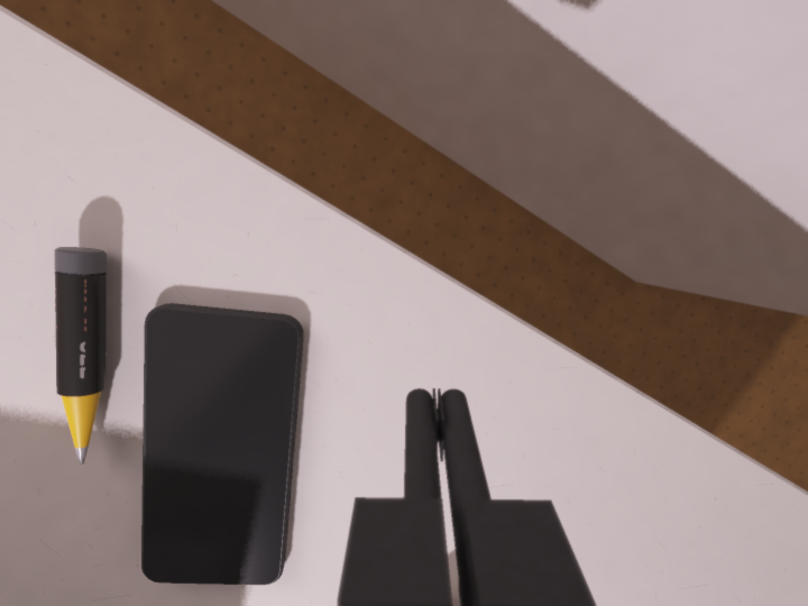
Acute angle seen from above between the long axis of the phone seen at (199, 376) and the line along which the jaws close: 83 degrees
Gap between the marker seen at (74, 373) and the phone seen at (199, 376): 0.7 inches
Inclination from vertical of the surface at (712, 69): 0 degrees
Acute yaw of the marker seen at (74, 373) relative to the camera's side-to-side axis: 83 degrees
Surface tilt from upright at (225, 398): 90 degrees
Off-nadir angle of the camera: 12 degrees
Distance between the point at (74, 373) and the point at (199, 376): 2.0 inches
